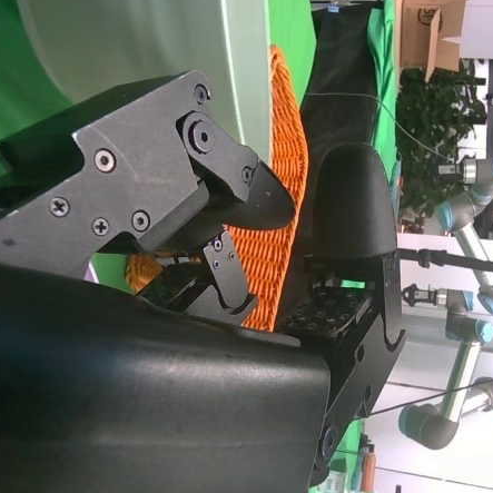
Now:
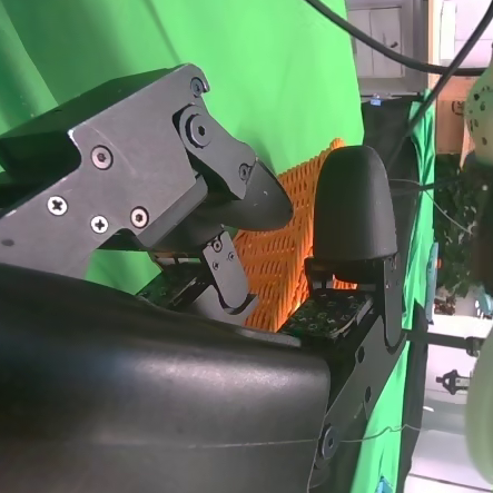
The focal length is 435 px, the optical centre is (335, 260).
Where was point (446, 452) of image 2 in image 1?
[407, 359]
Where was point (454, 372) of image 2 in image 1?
[413, 285]
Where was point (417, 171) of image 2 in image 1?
[376, 85]
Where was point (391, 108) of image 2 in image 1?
[349, 15]
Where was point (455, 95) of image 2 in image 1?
[420, 2]
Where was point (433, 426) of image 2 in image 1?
hidden
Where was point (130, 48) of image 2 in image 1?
out of view
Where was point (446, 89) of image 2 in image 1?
out of view
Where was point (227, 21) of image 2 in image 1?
out of view
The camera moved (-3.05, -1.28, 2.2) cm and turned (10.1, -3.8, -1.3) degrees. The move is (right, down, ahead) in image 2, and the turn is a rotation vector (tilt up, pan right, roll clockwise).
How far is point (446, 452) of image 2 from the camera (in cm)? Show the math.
Match in image 1: (407, 359)
Lens distortion: small
Corrected for the turn = (407, 359) rotated by (-10.1, 3.8, 1.3) degrees = (439, 448)
Parallax in x = 439 - 446 = -7 px, too small to triangulate
Depth by eye ≈ 182.0 cm
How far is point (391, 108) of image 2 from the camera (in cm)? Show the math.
Match in image 1: (349, 15)
Lens distortion: small
Corrected for the turn = (349, 15) rotated by (-10.1, 3.8, 1.3) degrees = (380, 108)
Parallax in x = 380 - 391 = -11 px
Pixels from centre = 380 - 335 = 45 px
Depth = (focal length · move right - pixels from centre · move ahead) / parallax = (435 · (-3.05) - 45 · 2.2) / (-11) = (-1326.75 - 99) / (-11) = -1425.75 / (-11) = 129.6 cm
